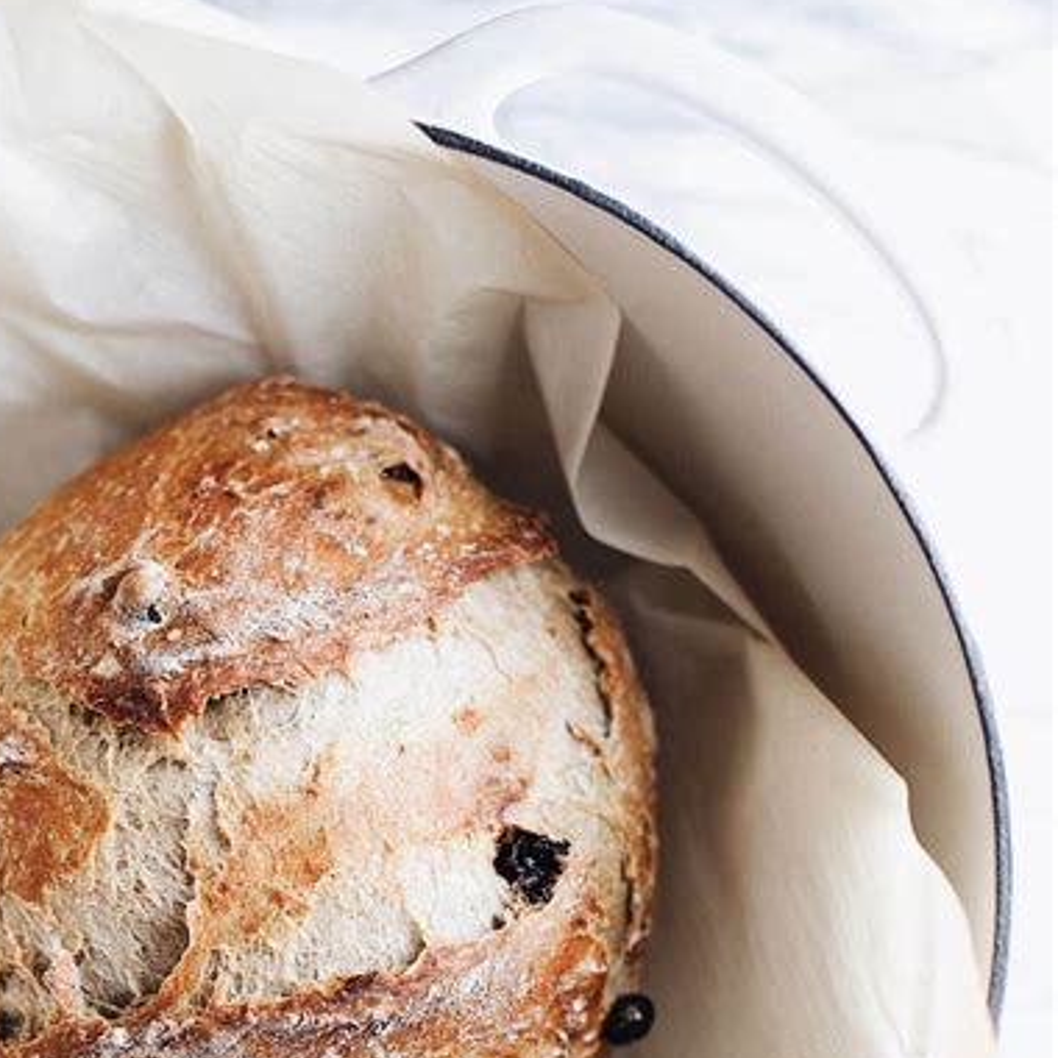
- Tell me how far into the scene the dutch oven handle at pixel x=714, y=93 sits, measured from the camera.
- 0.579 metres.
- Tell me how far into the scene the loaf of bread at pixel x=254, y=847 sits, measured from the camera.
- 0.603 metres.
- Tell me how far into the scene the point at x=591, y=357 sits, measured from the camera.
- 0.625 metres.
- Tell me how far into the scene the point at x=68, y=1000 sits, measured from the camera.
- 0.605 metres.
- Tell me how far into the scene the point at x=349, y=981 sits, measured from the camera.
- 0.600 metres.
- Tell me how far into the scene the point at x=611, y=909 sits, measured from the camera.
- 0.626 metres.
